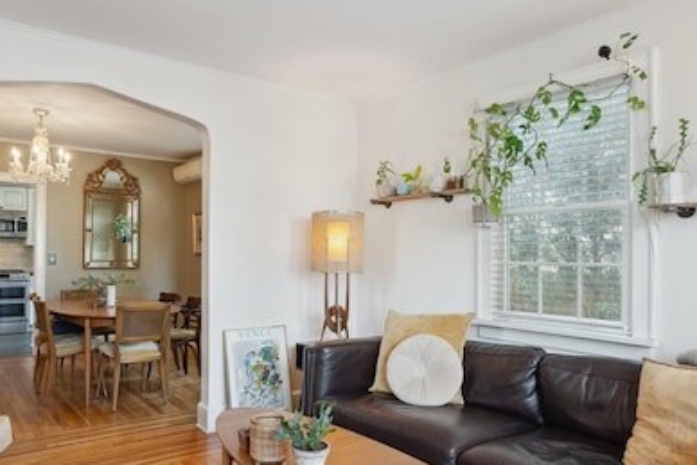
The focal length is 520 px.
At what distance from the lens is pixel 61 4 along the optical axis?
2747mm

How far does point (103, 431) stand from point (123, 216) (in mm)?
3963

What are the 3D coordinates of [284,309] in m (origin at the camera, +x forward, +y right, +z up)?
(4.17, -0.53, -0.63)

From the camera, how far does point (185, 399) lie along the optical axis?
4.40 meters

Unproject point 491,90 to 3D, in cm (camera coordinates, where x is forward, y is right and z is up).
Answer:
(367, 95, 96)

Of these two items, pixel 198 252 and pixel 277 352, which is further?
pixel 198 252

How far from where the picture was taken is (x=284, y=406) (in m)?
4.04

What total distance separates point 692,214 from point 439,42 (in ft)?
5.68

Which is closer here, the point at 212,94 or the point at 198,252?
the point at 212,94

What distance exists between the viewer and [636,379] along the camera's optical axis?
8.14ft

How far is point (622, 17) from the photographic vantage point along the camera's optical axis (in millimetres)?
3054

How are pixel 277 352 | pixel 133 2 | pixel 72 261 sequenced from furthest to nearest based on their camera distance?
pixel 72 261
pixel 277 352
pixel 133 2

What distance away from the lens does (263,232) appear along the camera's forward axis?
4.03m

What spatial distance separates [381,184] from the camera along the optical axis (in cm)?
426

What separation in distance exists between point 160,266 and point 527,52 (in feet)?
18.3

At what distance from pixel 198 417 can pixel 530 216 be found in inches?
109

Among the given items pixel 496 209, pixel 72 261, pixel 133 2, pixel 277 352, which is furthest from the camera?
pixel 72 261

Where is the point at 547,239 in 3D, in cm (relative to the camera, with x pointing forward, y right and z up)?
(339, 123, -5)

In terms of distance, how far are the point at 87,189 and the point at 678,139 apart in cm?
627

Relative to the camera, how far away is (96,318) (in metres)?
4.27

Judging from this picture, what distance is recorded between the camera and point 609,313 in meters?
3.06

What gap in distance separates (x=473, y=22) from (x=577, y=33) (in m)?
0.63
